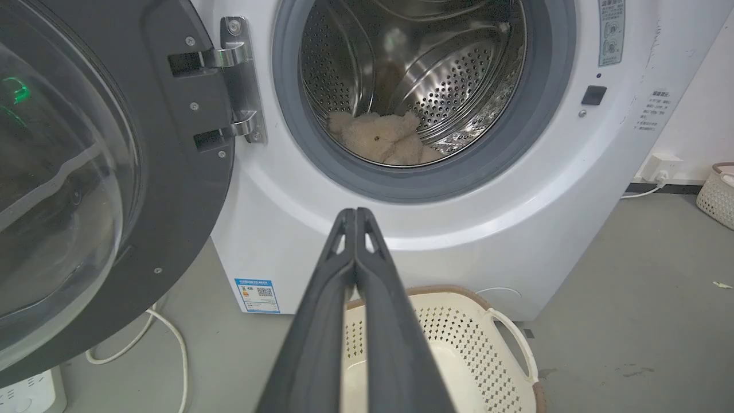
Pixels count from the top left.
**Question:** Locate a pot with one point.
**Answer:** There isn't a pot in this view.

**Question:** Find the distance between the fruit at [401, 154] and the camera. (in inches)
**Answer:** I can't tell, because I don't see any fruit.

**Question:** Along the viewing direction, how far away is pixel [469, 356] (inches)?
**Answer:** I'd estimate 20.1 inches.

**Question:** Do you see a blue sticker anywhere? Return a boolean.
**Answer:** true

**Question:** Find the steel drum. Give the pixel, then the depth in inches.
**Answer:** [447, 85], 27.2 inches

